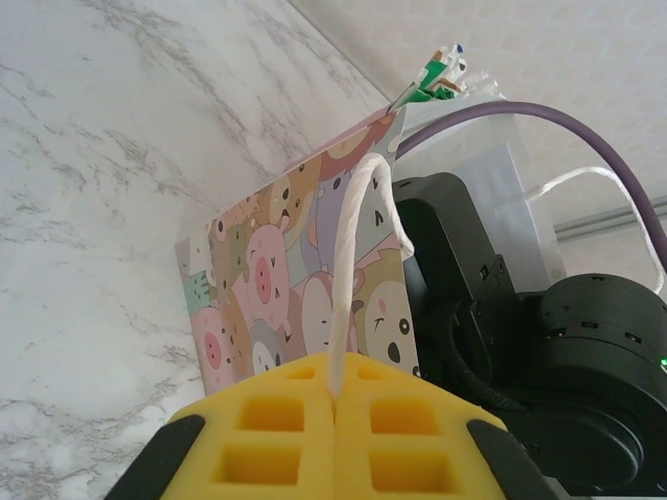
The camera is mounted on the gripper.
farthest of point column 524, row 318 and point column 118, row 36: point column 118, row 36
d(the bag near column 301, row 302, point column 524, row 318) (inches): 4.6
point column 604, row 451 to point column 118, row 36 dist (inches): 18.2
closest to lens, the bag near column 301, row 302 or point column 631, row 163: bag near column 301, row 302
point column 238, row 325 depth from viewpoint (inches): 11.3
